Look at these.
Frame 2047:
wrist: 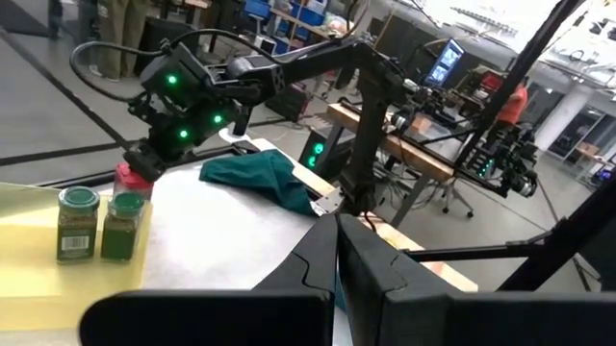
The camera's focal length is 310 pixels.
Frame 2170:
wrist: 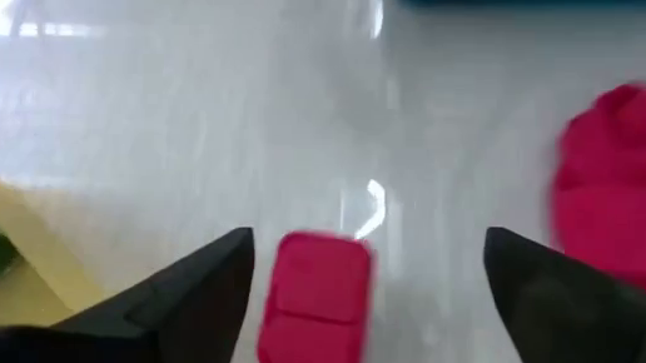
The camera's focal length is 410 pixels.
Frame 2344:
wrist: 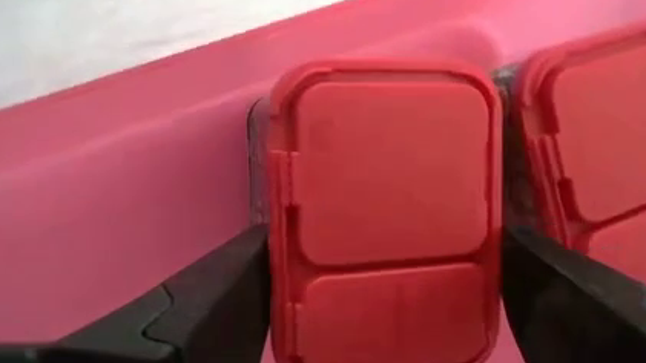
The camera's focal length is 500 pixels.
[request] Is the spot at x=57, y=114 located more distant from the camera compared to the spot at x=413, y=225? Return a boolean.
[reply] True
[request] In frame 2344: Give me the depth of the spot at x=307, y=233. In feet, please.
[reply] Looking through the camera, the spot at x=307, y=233 is about 0.3 ft away.
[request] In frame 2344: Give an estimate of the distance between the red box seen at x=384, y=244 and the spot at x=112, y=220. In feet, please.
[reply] The direct distance between the red box seen at x=384, y=244 and the spot at x=112, y=220 works out to 0.4 ft.
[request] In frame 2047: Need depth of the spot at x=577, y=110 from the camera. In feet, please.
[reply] From the lens, the spot at x=577, y=110 is about 14.1 ft away.
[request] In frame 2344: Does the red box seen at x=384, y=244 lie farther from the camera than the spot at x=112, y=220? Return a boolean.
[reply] False
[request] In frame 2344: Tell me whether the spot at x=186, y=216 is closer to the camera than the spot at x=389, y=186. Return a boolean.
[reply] False
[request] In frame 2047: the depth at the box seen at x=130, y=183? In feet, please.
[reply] From the lens, the box seen at x=130, y=183 is about 1.5 ft away.
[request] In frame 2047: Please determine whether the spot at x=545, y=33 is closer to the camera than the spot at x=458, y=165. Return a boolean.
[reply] True
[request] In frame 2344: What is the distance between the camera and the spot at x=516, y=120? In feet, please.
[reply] The estimated depth of the spot at x=516, y=120 from the camera is 0.4 ft.
